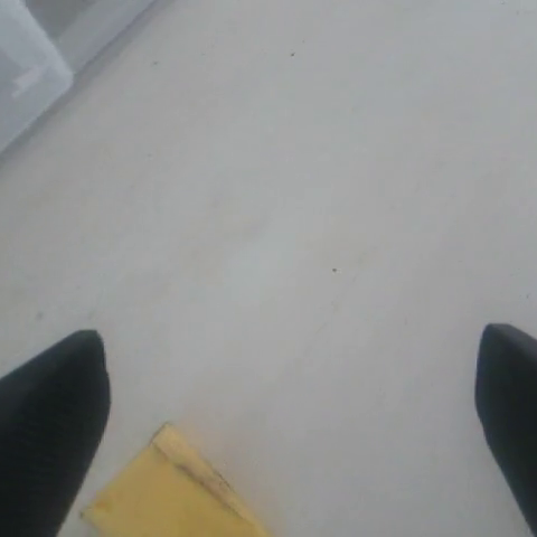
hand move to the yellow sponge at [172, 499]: 4 cm to the left; 8 cm down; 5 cm forward
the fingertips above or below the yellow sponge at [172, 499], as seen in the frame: above
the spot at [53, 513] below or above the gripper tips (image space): below
